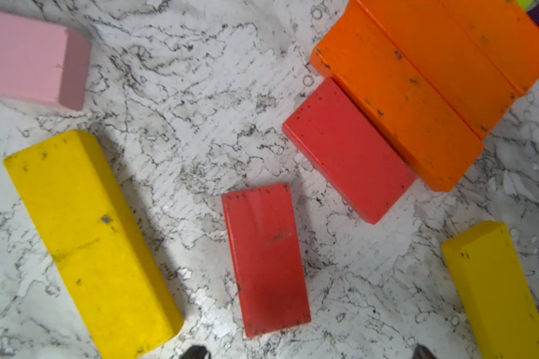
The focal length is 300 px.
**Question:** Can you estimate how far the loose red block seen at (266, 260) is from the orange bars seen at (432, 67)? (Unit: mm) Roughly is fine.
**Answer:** Roughly 114 millimetres in a straight line.

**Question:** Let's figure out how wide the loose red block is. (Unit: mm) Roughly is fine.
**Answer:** I'd estimate 30 millimetres.

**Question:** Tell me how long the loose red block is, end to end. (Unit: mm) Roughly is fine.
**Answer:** About 60 millimetres.

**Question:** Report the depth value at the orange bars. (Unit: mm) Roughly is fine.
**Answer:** Somewhere near 139 millimetres.

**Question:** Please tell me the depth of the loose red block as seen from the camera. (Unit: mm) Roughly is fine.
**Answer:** Its depth is about 131 millimetres.

